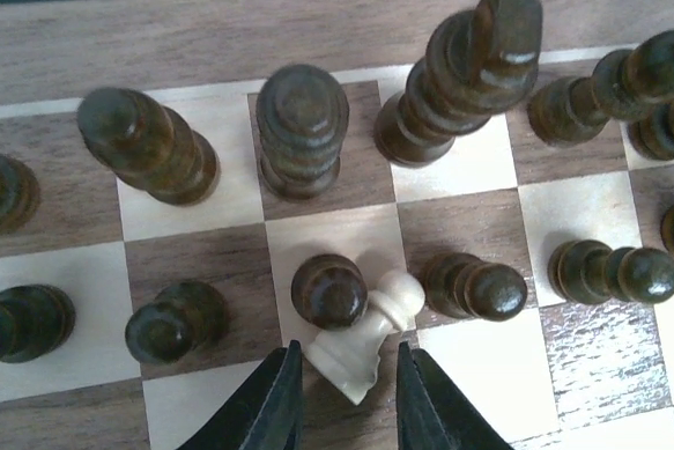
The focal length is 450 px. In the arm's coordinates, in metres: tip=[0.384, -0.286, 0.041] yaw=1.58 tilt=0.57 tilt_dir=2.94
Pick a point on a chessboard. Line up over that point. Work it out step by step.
Chessboard: pixel (602, 391)
Spot straight below the gripper: (351, 372)
Gap right in the picture ~ 0.062 m
Gap up in the picture ~ -0.008 m
Picture right, in the arm's axes = (cos(yaw), sin(yaw)) = (cos(1.58), sin(1.58)) = (-0.009, 1.000)
Picture up, in the arm's axes = (-sin(yaw), cos(yaw)) = (-1.000, -0.009)
Move = gap right * picture right + gap up * picture up = 0.062 * (-0.009, 1.000) + (-0.008) * (-1.000, -0.009) = (0.007, 0.062) m
New position = tip + move = (0.384, -0.286) + (0.007, 0.062) = (0.391, -0.224) m
Length of the move = sqrt(0.007**2 + 0.062**2) = 0.062 m
Already lined up (within 0.02 m)? 0.062 >= 0.02, so no
